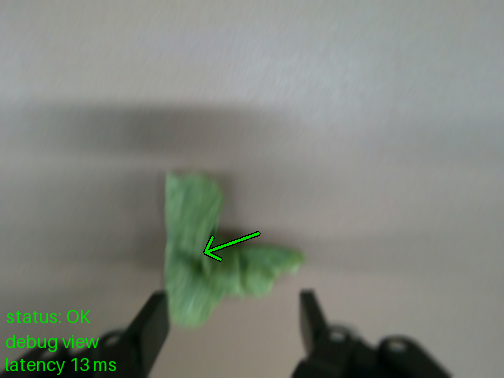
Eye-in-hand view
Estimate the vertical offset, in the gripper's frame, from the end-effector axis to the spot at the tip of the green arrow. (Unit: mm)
up by 11 millimeters
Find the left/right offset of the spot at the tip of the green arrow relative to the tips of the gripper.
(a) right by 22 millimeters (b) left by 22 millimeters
b
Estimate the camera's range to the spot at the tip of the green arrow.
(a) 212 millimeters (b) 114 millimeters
a
